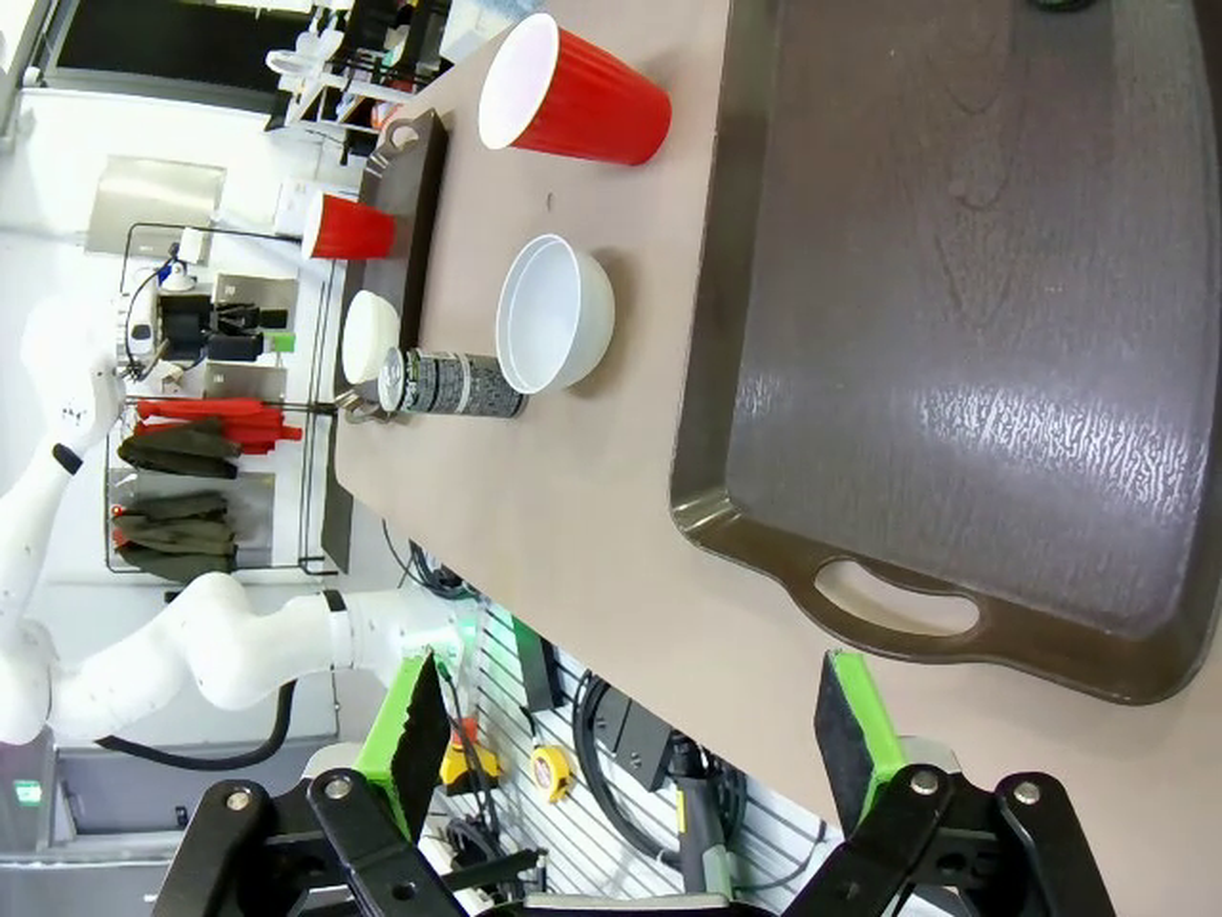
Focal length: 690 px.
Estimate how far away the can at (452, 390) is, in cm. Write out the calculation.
True size: about 4.7 cm
Edges: (451, 413), (454, 353)
Size in pixels = sqrt((454 - 451)^2 + (413 - 353)^2) = 60 px
Depth = focal length * true size / size in pixels = 690 * 4.7 / 60 = 54.0 cm
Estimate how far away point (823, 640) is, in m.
0.338
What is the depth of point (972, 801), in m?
0.091
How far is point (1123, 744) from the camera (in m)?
0.210
